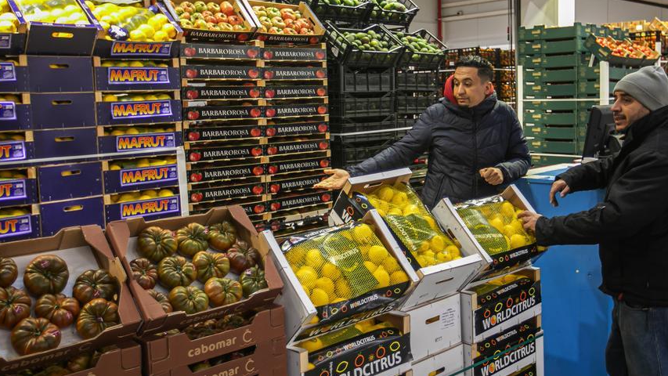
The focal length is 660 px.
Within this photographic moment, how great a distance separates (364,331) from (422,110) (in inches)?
164

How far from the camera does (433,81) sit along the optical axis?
259 inches

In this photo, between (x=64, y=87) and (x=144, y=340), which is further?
(x=64, y=87)

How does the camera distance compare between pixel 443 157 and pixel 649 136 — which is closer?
pixel 649 136

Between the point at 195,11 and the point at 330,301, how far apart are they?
3384mm

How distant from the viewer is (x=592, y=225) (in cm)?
275

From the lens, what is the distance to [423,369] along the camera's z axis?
8.87ft

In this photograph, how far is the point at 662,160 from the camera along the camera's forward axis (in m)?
2.66

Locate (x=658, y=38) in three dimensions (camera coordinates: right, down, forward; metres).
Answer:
(4.69, -2.15, 9.18)

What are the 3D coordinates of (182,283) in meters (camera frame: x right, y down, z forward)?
(-0.50, 0.31, 2.25)

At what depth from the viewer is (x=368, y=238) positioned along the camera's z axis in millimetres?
2607

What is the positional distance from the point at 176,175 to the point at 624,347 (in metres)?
2.96

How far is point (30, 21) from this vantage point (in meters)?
3.78

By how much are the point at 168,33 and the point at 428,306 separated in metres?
2.77

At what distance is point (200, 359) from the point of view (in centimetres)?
216

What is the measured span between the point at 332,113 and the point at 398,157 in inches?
85.2

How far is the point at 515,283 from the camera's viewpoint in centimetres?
306

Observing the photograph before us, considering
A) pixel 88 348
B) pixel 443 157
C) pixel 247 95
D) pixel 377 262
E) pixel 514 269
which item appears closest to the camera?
pixel 88 348

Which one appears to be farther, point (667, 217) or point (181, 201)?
point (181, 201)

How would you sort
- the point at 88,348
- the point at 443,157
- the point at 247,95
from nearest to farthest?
1. the point at 88,348
2. the point at 443,157
3. the point at 247,95

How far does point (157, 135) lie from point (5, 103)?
937 millimetres

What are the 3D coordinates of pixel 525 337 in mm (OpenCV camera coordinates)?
(908, 709, 3118)

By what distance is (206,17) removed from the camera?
5042 millimetres
